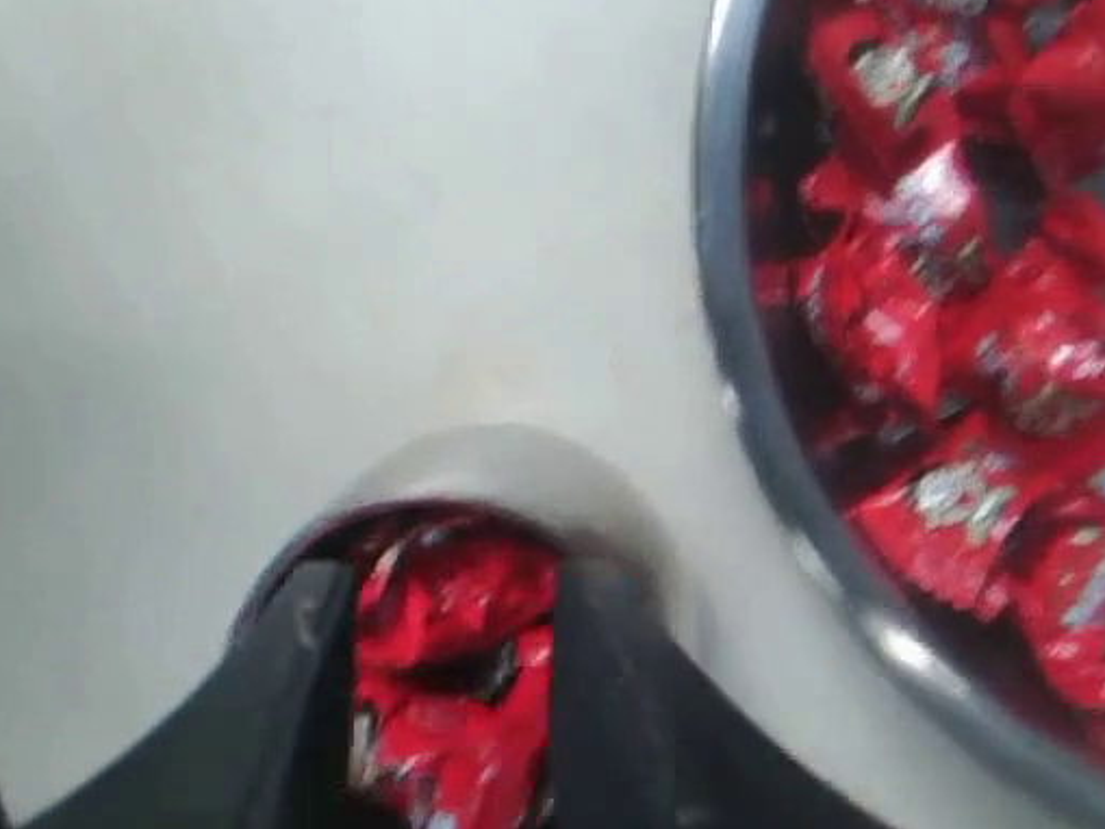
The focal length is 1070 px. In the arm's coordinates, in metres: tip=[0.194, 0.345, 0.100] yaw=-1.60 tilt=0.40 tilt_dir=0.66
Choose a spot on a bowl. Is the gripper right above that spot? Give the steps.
Bowl: pixel (967, 676)
Spot straight below the gripper: (525, 554)
Offset right in the image ≈ 0.067 m
Offset up in the image ≈ -0.020 m
Image right, in the arm's axes = (cos(yaw), sin(yaw)) = (cos(-1.60), sin(-1.60)) = (-0.029, -1.000)
Image up, in the arm's axes = (-sin(yaw), cos(yaw)) = (1.000, -0.029)
Move = offset right × image right + offset up × image up = 0.067 × (-0.029, -1.000) + (-0.020) × (1.000, -0.029) = (-0.022, -0.066) m
Goal = tip + move = (0.194, 0.345) + (-0.022, -0.066) = (0.172, 0.279) m
Length of the move = √((-0.022)² + (-0.066)²) = 0.070 m
Lined up (within 0.02 m)? 0.070 ≥ 0.02, so no
